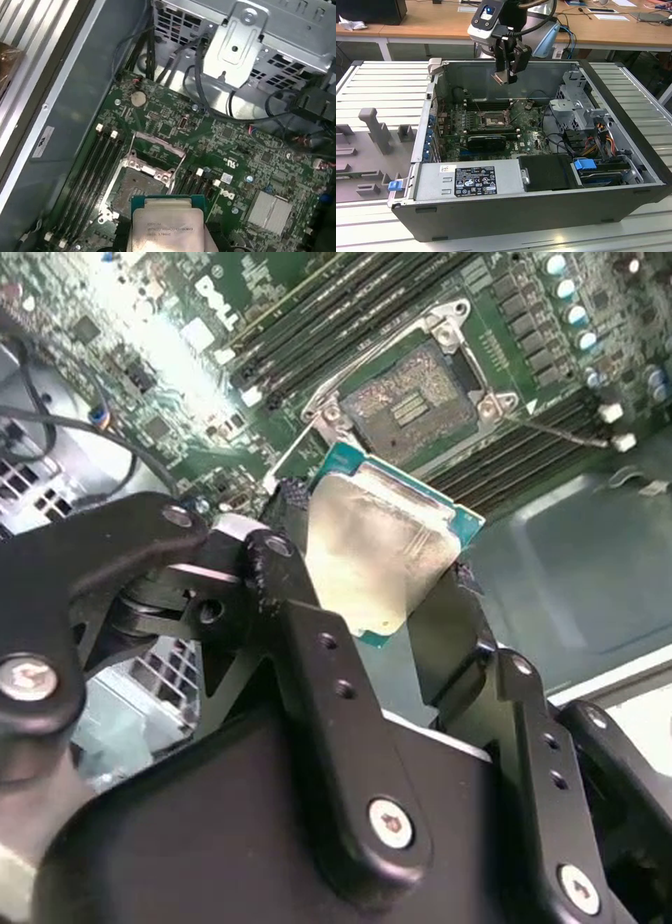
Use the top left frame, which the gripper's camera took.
Depth estimate for point (282,57), please. Give it in cm. No need to be exact. Return JSON.

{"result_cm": 28}

Tell me how far into the scene point (132,236) sits, measured from the camera. Give it in cm. No need to be exact. Return JSON.

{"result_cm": 15}

please estimate depth for point (86,138)
Give it in cm. No need to be exact. Return JSON.

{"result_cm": 33}

Find the distance between the cpu cover @ (157,153) and the camera. Give it in cm. No need to be exact. Return JSON.

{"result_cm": 33}

From the camera, how far is the green board @ (241,161) in cm? No need to be exact. Return JSON.

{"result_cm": 34}

What's the depth of point (326,134) in this frame in cm? No need to be exact. Return JSON.

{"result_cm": 32}

In this picture, how far from the camera is point (109,188) in cm? No need to be exact. Return JSON.

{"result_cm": 32}

